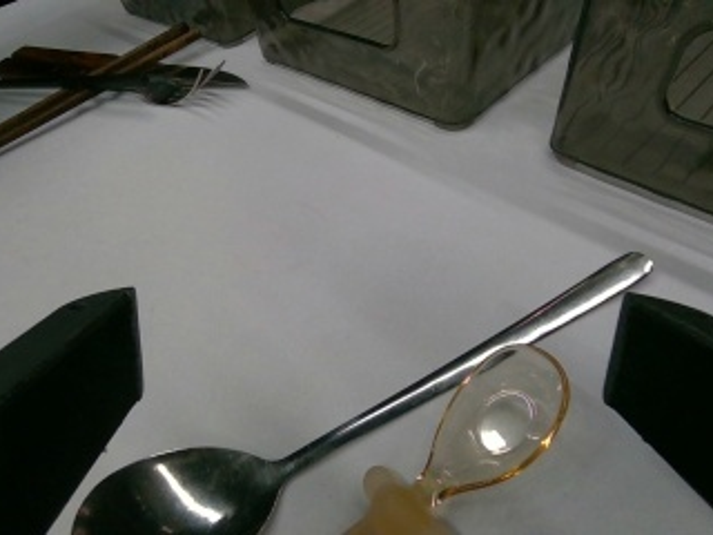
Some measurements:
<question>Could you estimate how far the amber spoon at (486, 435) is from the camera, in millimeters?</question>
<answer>133</answer>
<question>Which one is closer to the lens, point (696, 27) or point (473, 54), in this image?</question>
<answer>point (696, 27)</answer>
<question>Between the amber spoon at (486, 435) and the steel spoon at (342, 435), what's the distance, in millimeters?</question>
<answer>40</answer>
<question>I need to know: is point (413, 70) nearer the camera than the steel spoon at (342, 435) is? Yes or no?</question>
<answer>no</answer>
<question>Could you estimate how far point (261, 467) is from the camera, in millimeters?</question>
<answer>133</answer>
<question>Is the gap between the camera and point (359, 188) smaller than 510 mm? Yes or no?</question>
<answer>yes</answer>
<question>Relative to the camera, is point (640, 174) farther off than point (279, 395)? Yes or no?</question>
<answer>yes</answer>
